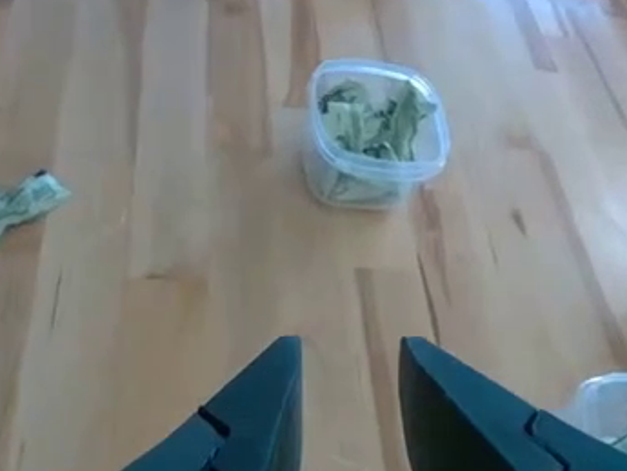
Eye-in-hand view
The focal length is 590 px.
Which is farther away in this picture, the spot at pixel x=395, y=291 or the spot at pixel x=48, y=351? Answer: the spot at pixel x=395, y=291
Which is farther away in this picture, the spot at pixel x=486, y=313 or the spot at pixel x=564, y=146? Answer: the spot at pixel x=564, y=146
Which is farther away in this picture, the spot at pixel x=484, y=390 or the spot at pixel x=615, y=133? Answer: the spot at pixel x=615, y=133
